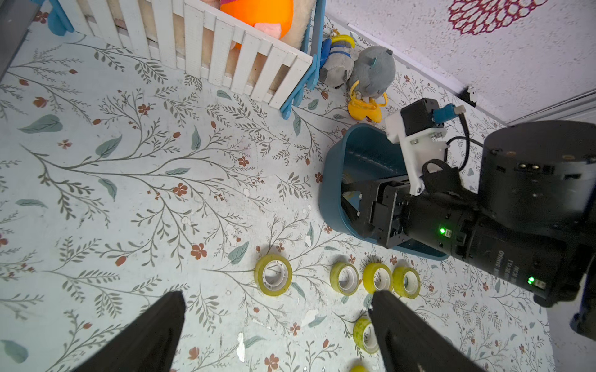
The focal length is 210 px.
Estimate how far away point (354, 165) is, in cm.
38.6
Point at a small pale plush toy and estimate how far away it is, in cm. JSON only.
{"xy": [334, 74], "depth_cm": 36.4}
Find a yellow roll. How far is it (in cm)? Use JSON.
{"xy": [274, 288], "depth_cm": 27.5}
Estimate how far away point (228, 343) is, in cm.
25.0
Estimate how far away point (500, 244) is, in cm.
17.4
